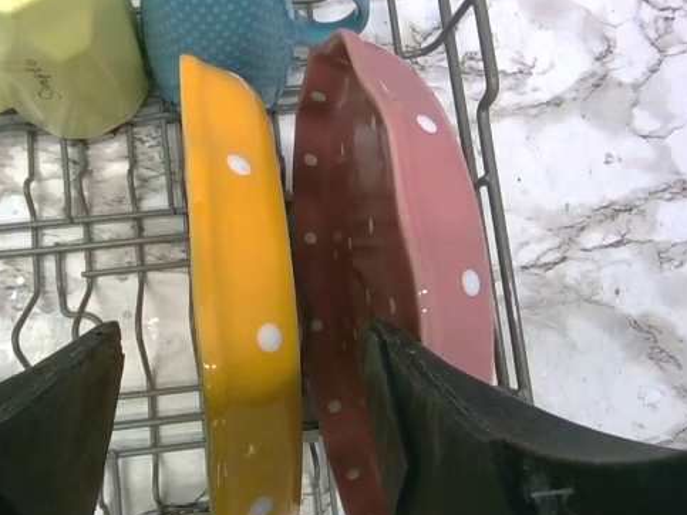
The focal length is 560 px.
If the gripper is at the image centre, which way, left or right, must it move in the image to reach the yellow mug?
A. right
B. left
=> B
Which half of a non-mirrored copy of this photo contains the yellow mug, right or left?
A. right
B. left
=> B
